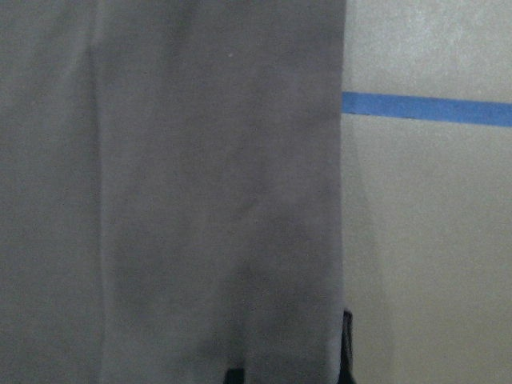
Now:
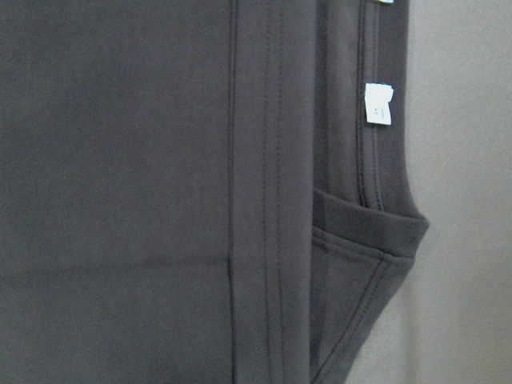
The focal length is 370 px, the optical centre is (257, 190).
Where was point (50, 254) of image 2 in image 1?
out of view
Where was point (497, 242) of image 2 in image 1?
out of view
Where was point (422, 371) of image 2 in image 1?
out of view
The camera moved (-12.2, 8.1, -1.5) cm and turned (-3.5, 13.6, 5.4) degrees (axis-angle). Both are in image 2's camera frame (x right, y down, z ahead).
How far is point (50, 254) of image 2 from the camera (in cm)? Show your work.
Match in image 1: out of view, so can't triangulate
Estimated depth ~ 16.4 cm
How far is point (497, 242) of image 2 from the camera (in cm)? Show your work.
Match in image 1: out of view, so can't triangulate
Estimated depth ~ 17.8 cm
